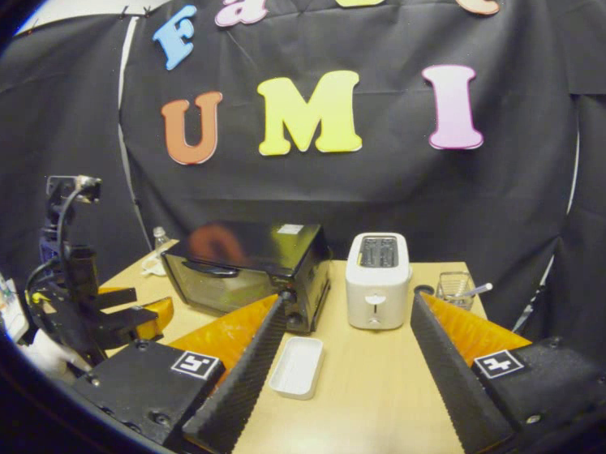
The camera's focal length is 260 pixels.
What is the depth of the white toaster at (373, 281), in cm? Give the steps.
True size: about 11.2 cm
Edges: (345, 281), (409, 281)
Apparent size = 409 - 345 = 64 px
Depth = focal length * true size / apparent size = 260 * 11.2 / 64 = 45.5 cm
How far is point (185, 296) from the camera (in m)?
0.503
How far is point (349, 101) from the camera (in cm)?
75.8
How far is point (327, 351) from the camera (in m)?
0.413
